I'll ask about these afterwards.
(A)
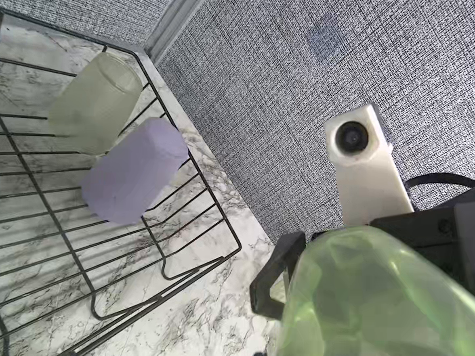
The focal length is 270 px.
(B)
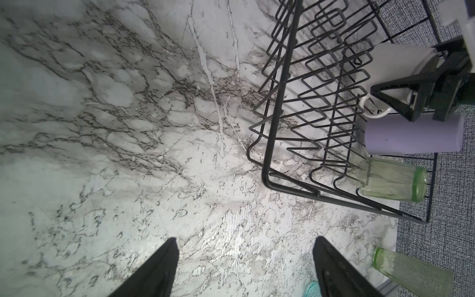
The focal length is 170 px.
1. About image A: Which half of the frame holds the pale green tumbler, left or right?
left
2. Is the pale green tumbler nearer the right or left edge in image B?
right
